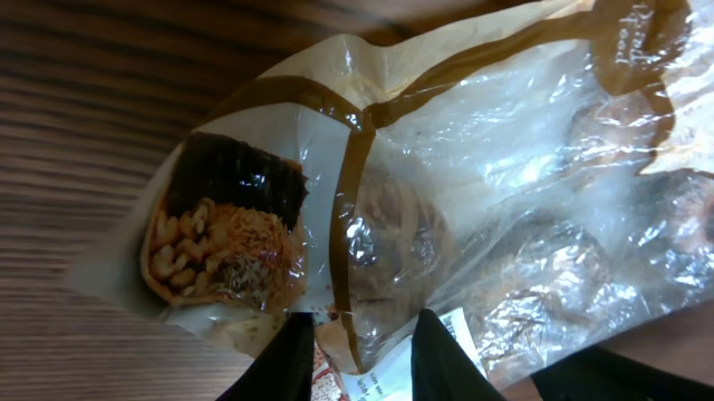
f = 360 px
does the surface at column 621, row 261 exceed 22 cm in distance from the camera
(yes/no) no
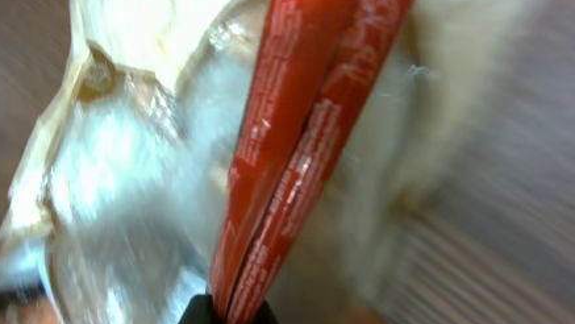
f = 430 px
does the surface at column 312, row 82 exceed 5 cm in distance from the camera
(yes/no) yes
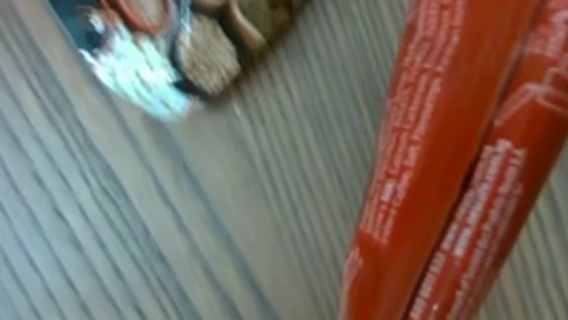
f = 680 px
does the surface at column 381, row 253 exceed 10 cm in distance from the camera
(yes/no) no
